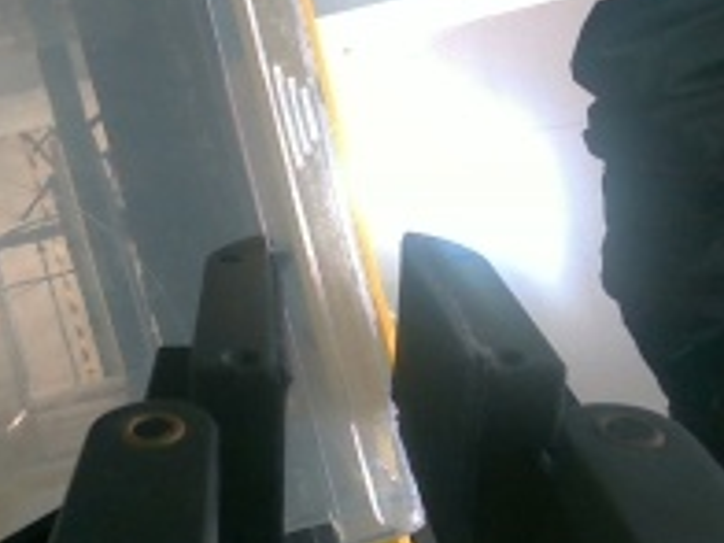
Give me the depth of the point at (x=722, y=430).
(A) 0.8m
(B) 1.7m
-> B
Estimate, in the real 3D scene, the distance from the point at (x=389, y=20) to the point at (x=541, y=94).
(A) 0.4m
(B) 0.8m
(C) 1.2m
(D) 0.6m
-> A
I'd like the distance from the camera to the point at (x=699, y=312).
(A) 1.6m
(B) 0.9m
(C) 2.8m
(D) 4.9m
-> A
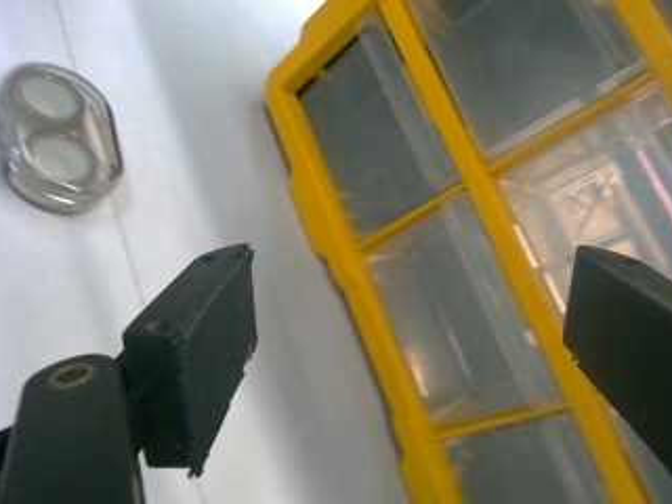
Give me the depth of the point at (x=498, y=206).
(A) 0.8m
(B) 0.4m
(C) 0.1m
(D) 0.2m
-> D
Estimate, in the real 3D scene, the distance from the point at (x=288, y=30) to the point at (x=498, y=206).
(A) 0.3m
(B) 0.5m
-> A
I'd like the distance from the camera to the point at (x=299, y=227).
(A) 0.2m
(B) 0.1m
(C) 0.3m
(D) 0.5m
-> C
